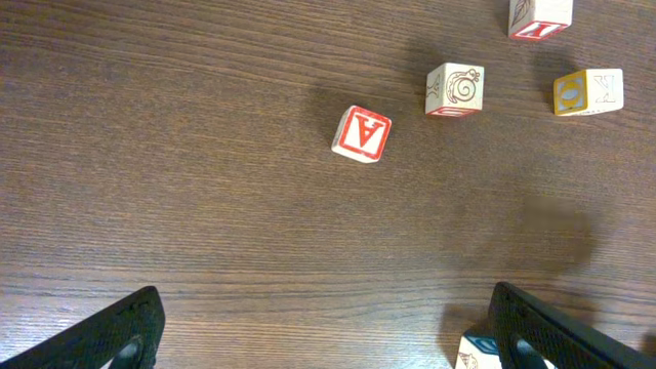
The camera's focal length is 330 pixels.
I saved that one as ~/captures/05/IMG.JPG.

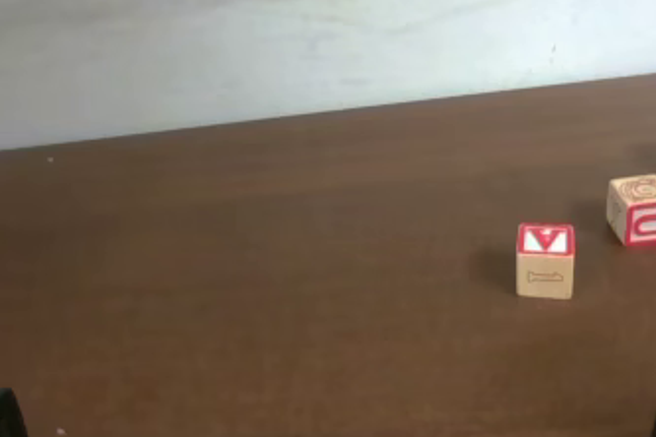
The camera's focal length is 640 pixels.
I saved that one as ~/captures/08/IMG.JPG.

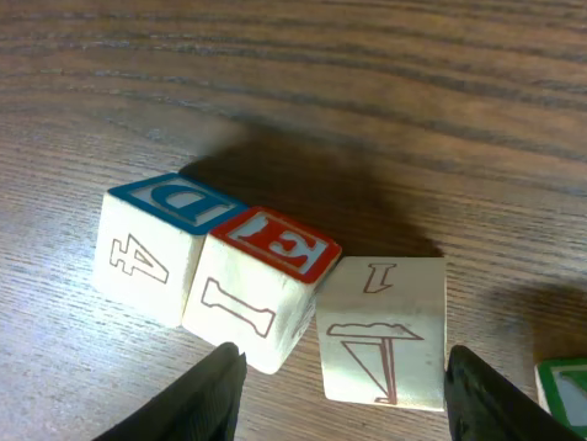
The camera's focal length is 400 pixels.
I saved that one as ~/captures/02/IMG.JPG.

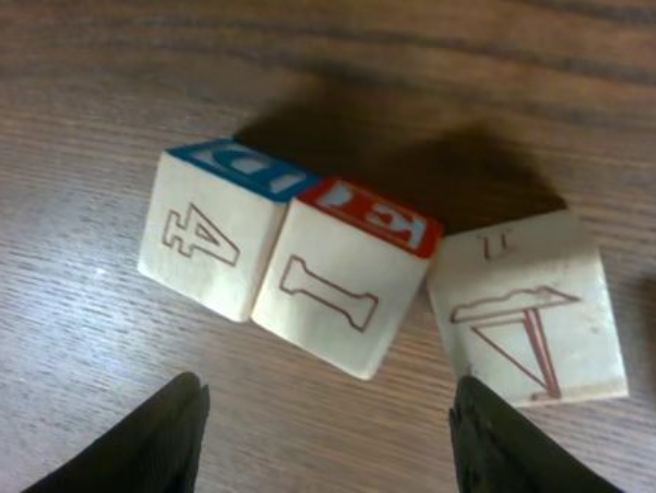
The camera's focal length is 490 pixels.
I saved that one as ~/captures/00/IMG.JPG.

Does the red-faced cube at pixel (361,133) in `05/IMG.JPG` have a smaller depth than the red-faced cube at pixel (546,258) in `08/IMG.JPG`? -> yes
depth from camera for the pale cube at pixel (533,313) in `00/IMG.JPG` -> 8.9 centimeters
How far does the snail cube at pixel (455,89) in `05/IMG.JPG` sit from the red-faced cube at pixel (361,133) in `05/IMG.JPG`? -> 7.5 centimeters
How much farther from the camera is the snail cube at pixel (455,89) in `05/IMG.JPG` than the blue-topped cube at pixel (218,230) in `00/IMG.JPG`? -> 12.8 centimeters
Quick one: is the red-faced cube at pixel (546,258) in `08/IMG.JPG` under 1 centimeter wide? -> no
